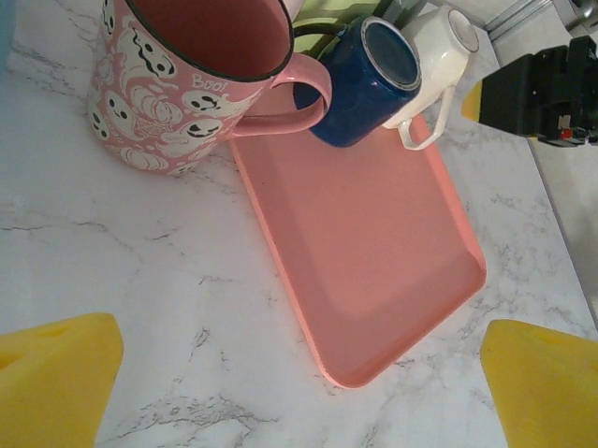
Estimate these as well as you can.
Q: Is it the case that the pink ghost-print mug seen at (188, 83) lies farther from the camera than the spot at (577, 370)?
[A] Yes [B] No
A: [A] Yes
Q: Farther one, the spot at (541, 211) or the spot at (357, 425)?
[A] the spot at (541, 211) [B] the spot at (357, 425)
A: [A] the spot at (541, 211)
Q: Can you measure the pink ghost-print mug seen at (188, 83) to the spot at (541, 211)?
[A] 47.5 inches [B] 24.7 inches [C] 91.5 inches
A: [B] 24.7 inches
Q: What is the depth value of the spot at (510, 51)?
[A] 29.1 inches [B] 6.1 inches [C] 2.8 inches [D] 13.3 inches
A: [A] 29.1 inches
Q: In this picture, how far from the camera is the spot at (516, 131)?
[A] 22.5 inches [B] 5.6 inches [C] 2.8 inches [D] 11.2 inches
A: [D] 11.2 inches
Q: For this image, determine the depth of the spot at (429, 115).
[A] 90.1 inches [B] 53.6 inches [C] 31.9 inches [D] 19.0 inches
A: [D] 19.0 inches
